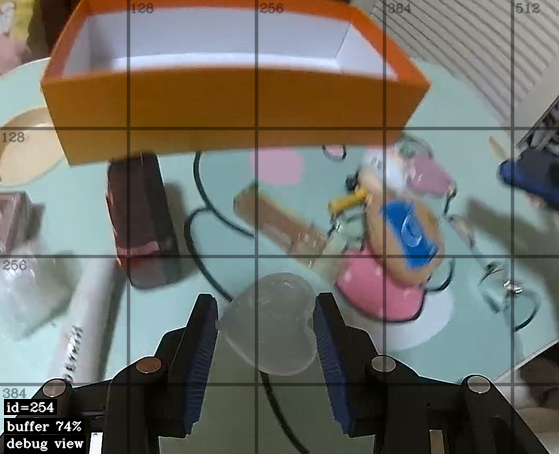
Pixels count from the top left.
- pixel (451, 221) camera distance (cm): 22.0
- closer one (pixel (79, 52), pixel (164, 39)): pixel (79, 52)
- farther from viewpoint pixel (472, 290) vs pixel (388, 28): pixel (388, 28)
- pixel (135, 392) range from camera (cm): 6.4
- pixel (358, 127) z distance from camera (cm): 20.7
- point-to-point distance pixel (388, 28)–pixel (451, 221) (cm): 70.2
